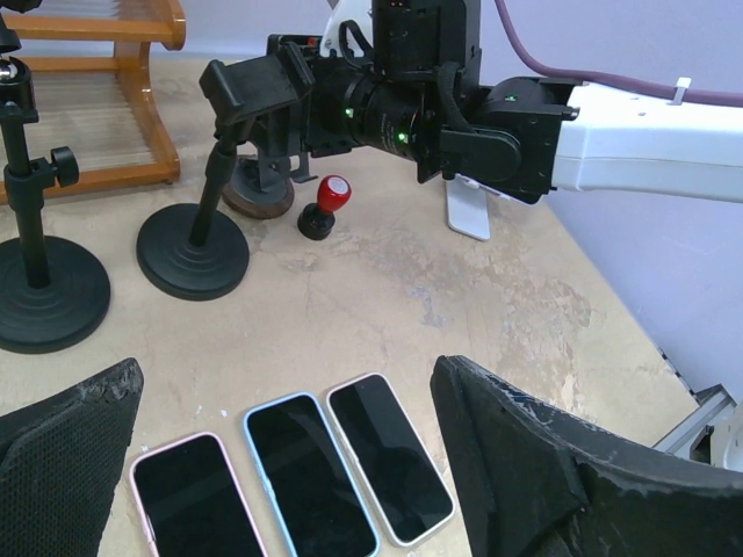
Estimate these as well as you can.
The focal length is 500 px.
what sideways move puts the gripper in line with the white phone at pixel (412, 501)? 9 cm to the right.
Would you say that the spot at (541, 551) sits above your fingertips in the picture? No.
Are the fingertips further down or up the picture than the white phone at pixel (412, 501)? Up.
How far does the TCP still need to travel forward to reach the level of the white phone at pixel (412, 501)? 7 cm.
